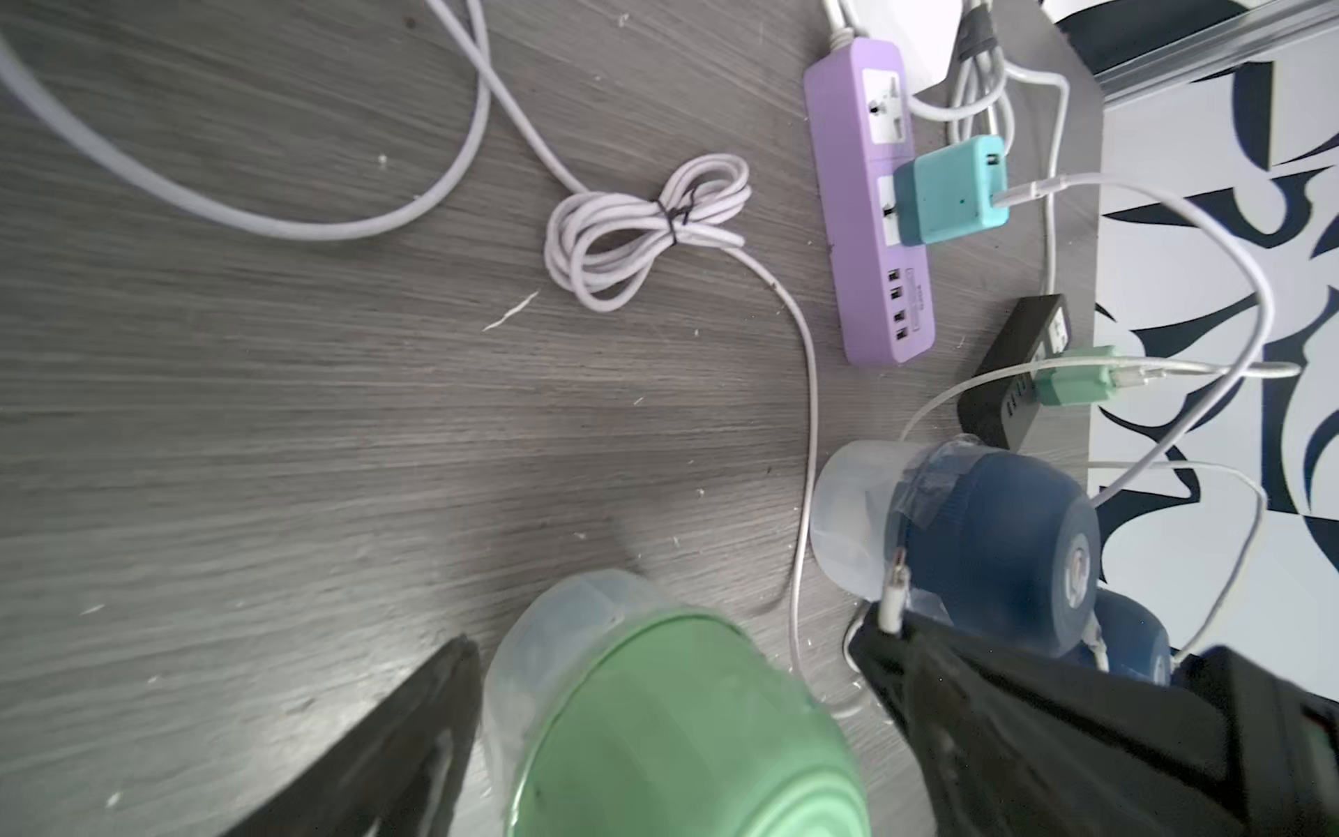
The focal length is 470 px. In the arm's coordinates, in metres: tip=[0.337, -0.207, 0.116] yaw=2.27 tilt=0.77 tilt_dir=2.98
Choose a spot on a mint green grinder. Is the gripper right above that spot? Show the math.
Mint green grinder: at (687, 731)
Spot straight below the gripper: (527, 549)
Error right in the image ≈ 0.005 m
Error up in the image ≈ -0.016 m
Image right, in the arm's axes = (cos(yaw), sin(yaw)) = (cos(2.27), sin(2.27)) = (-0.644, 0.765)
Image up, in the arm's axes = (-sin(yaw), cos(yaw)) = (-0.765, -0.644)
Move = error right * image right + error up * image up = 0.005 * (-0.644, 0.765) + (-0.016) * (-0.765, -0.644) = (0.009, 0.014) m
Goal = tip + move = (0.337, -0.207) + (0.009, 0.014) = (0.346, -0.193) m
Length of the move = sqrt(0.009^2 + 0.014^2) = 0.017 m
Lined up (within 0.02 m)? 0.017 < 0.02, so yes
